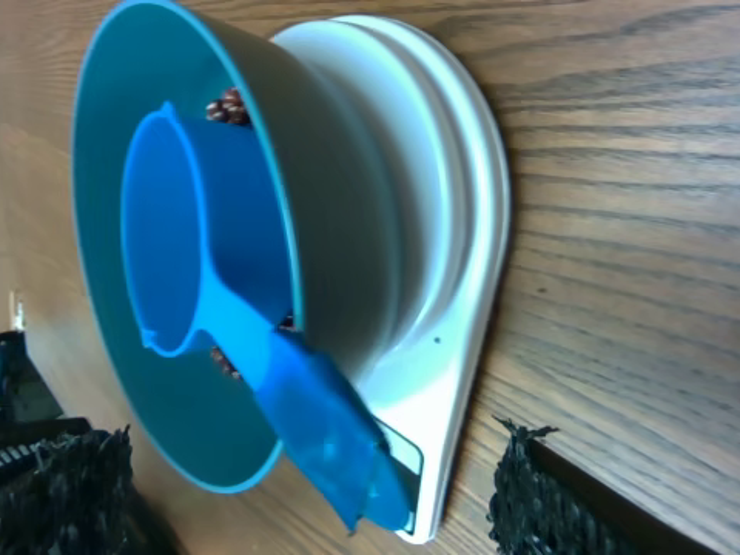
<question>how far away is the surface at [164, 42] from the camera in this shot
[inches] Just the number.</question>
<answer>6.8</answer>
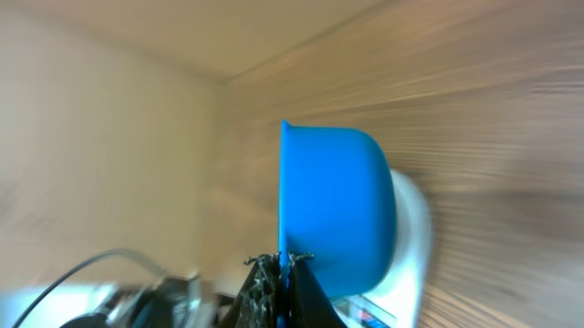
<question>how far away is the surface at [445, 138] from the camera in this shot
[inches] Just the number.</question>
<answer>13.0</answer>
